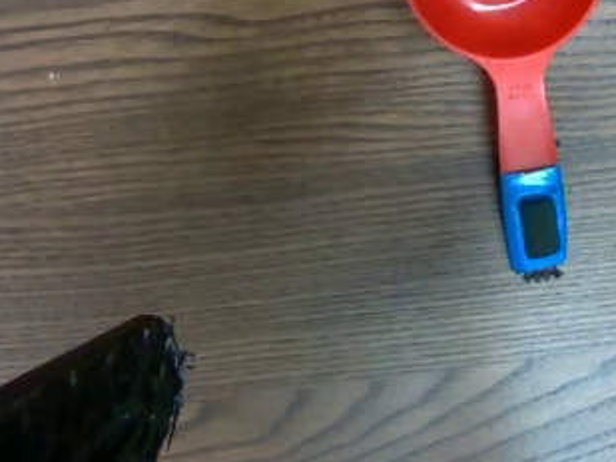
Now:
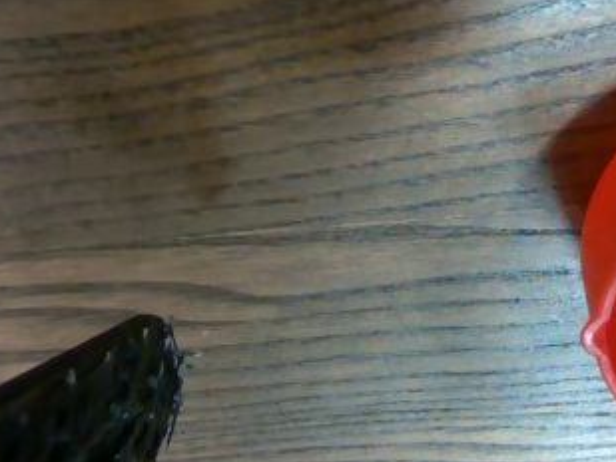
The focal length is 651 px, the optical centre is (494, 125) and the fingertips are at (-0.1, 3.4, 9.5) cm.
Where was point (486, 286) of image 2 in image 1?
[371, 12]
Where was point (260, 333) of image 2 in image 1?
[247, 45]
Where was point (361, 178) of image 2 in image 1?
out of view
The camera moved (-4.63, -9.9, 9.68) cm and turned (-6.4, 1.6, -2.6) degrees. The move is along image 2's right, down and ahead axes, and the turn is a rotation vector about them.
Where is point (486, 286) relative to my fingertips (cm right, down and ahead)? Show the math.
Match in image 1: (371, 12)
Lens distortion: small
Without the rotation = (371, 12) rotated by (6.4, -1.6, 2.6) degrees = (356, -72)
Parallax in y = -72 - 286 = -358 px
Pixels from centre = -72 - 125 = -197 px
Depth = (focal length * move down - pixels from centre * move ahead) / parallax = (651 * (-9.9) - (-197) * 9.68) / (-358) = (-6444.9 - (-1906.96)) / (-358) = -4537.94 / (-358) = 12.7 cm
Right of the camera = (x - centre x) * depth / focal length = (486 - 494) * 12.7 / 651 = -0.2 cm
Down from the camera = (y - centre y) * depth / focal length = (286 - 125) * 12.7 / 651 = 3.1 cm
From the fingertips = (right, down, depth) - fingertips = (-0.2, 3.1, 12.7) - (-0.1, 3.4, 9.5) = (-0.1, -0.3, 3.2) cm
Between the fingers? no
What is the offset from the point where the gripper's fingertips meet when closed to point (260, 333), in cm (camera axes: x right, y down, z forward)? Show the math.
Match in image 1: (247, 45)
Lens distortion: small
Without the rotation = (247, 45) rotated by (6.4, -1.6, 2.6) degrees = (226, -44)
Parallax in y = -44 - 333 = -377 px
Pixels from centre = -44 - 125 = -169 px
Depth = (focal length * move down - pixels from centre * move ahead) / parallax = (651 * (-9.9) - (-169) * 9.68) / (-377) = (-6444.9 - (-1635.92)) / (-377) = -4808.98 / (-377) = 12.8 cm
Right of the camera = (x - centre x) * depth / focal length = (260 - 494) * 12.8 / 651 = -4.6 cm
Down from the camera = (y - centre y) * depth / focal length = (333 - 125) * 12.8 / 651 = 4.1 cm
From the fingertips = (right, down, depth) - fingertips = (-4.6, 4.1, 12.8) - (-0.1, 3.4, 9.5) = (-4.5, 0.7, 3.3) cm
Between the fingers? no
